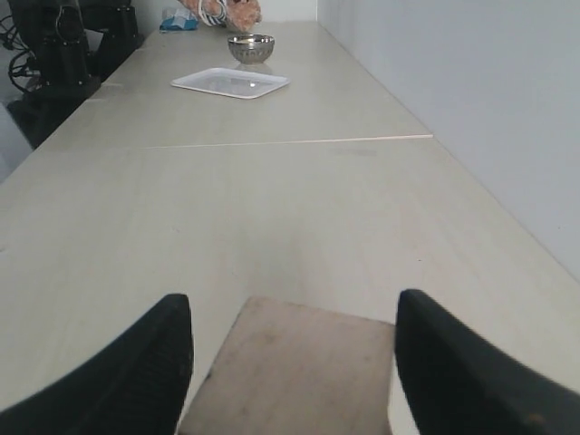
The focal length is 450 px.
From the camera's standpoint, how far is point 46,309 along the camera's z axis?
1.458 ft

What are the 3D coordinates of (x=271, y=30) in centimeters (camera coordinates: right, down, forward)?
(-6.7, -65.7, 173.8)

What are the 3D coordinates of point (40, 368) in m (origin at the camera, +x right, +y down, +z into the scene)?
(-0.211, 0.143, 0.383)

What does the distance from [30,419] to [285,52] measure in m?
1.452

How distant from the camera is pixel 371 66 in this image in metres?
1.175

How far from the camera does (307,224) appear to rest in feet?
1.885

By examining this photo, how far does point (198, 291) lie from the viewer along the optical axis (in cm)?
46.6

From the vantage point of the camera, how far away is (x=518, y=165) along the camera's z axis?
58.2cm

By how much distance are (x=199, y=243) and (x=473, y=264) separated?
0.316m

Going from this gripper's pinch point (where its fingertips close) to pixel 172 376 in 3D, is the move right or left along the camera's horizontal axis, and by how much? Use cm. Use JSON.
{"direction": "left", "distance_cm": 2.8}

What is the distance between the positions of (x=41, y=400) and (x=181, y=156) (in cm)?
70.7

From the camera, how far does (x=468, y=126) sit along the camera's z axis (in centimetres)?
70.1

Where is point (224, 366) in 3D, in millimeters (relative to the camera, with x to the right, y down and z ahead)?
(-14, 36, 96)

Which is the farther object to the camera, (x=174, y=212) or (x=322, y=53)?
(x=322, y=53)

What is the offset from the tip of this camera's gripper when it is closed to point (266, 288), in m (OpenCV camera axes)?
(-0.024, 0.059, 0.348)

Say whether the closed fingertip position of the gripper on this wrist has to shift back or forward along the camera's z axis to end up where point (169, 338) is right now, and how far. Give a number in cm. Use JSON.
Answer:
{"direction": "back", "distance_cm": 2.1}

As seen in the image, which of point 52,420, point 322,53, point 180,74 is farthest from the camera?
point 322,53

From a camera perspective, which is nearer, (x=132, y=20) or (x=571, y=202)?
(x=571, y=202)

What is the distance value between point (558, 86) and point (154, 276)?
489 mm

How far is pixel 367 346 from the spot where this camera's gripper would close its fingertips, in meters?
0.027

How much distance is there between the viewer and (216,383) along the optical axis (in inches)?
3.64

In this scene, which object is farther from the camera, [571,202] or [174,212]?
[174,212]

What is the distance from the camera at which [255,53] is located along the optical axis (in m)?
1.249

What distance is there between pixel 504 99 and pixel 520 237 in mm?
188

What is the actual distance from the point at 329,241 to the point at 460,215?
0.189m

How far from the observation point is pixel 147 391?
8.7 centimetres

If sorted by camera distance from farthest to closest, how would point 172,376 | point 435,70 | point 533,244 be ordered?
point 435,70 → point 533,244 → point 172,376
